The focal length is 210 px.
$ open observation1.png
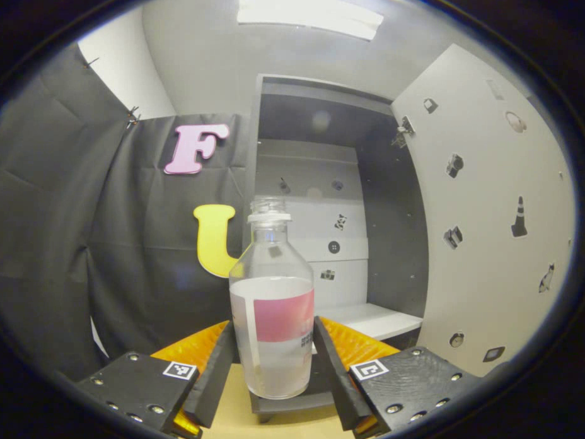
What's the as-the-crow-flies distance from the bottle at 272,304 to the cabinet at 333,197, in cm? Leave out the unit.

59.7

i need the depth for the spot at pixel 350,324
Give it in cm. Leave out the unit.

40.6

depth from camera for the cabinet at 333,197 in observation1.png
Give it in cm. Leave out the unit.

66.5

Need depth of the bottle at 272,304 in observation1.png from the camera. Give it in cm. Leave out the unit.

10.3

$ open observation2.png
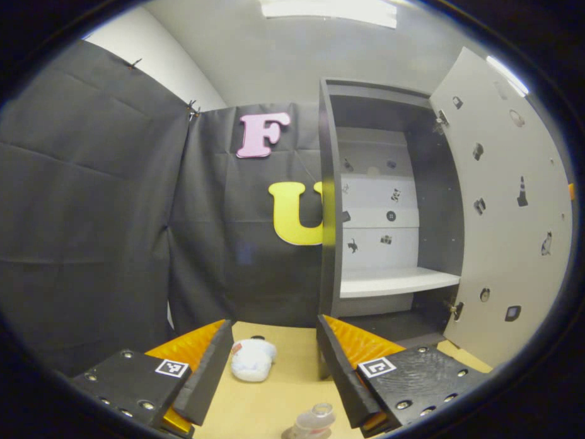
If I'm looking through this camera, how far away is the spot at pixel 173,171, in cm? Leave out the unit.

97.8

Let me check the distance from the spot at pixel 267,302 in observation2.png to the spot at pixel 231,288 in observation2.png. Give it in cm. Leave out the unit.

19.5

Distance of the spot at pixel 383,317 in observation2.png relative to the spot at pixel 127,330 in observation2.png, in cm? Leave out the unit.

106.5

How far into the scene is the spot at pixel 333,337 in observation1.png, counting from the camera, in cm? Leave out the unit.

10.6

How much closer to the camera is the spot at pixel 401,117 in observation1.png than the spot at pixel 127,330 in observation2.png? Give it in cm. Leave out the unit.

9.9

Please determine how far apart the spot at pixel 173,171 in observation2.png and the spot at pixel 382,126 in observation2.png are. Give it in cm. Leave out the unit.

110.9

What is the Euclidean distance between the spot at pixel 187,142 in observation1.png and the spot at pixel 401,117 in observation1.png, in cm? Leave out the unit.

96.0

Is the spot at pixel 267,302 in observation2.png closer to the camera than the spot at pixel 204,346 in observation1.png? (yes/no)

no

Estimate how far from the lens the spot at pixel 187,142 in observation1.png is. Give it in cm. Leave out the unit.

87.0

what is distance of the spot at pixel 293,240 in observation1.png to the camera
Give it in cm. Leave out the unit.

59.6

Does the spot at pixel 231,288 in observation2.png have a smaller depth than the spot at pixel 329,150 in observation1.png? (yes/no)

no

